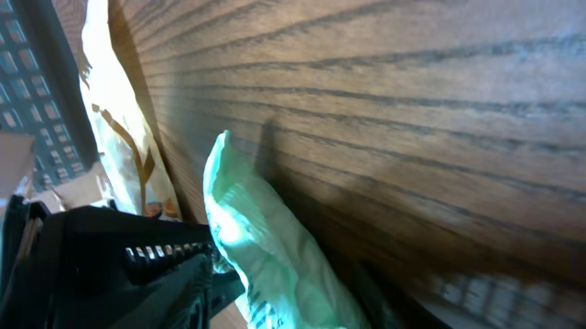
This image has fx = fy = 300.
gripper tip distance to the bag @ column 296, row 297 - 0.9 cm
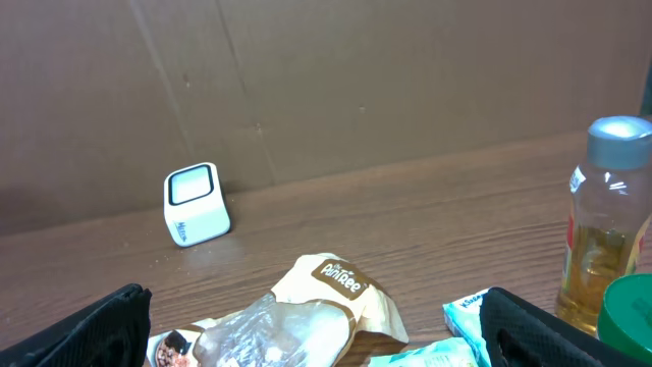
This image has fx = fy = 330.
gripper tip distance to the packet @ column 295, row 329 - 21.3 cm
